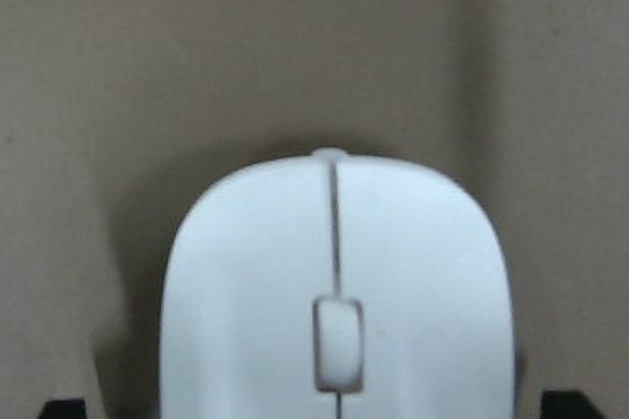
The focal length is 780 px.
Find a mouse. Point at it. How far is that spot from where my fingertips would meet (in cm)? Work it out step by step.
Where the fingertips would meet: at (309, 416), depth ≈ 16.0 cm
Mouse: at (336, 334), depth ≈ 12.1 cm
Forward = object depth - fingertip depth = 12.1 - 16.0 = -3.9 cm
Right of the fingertips ≈ 0.1 cm
Down from the fingertips ≈ -2.7 cm
Distance = √(forward² + right² + down²) = √((-3.9)² + 0.1² + (-2.7)²) = 4.7 cm
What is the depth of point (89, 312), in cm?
14.6
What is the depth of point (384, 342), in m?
0.122
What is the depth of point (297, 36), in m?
0.130
